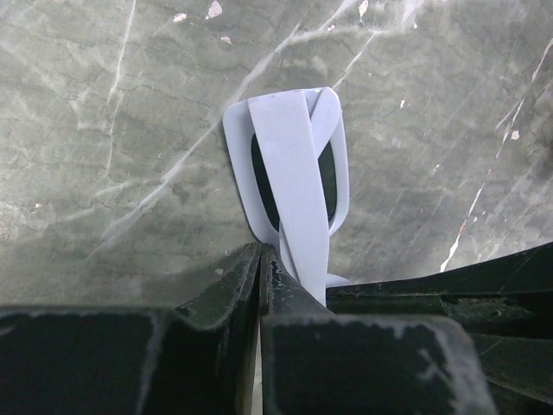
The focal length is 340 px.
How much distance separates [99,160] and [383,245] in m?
0.147

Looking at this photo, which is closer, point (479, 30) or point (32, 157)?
point (32, 157)

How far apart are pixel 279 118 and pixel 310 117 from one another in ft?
0.042

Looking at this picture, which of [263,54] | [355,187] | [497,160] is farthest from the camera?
[497,160]

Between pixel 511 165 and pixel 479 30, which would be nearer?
pixel 479 30

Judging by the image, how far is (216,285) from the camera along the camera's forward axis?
0.095 metres

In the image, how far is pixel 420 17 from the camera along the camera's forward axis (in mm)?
161

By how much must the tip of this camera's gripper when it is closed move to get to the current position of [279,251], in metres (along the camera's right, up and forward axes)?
(0.000, 0.002, -0.010)

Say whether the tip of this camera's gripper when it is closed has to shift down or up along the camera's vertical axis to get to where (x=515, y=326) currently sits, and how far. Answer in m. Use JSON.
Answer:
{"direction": "down", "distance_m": 0.018}

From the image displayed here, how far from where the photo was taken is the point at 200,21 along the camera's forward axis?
0.391 ft

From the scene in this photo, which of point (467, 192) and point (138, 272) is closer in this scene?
point (138, 272)

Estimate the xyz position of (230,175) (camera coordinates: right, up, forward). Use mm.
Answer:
(-19, 14, 139)

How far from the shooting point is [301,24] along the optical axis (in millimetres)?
136

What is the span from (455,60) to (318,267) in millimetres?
138

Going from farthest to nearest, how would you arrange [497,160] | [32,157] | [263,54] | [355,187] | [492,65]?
[497,160]
[492,65]
[355,187]
[263,54]
[32,157]

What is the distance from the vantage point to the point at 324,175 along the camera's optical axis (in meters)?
0.133

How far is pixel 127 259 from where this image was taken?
0.425ft

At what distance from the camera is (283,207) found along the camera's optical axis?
0.123 m

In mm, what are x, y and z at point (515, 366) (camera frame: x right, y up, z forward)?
(63, -41, 88)

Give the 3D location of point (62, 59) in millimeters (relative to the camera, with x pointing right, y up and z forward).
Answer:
(-67, 47, 105)

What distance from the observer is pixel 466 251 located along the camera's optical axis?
22.9 cm

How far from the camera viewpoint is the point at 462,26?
0.175 metres

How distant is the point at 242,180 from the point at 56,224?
68 mm

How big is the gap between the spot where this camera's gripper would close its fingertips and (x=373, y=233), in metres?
0.063

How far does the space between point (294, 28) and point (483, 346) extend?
12.9 cm

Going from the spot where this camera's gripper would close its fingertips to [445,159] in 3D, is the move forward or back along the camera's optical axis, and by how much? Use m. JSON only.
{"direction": "forward", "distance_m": 0.046}

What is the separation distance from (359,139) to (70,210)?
0.415 ft
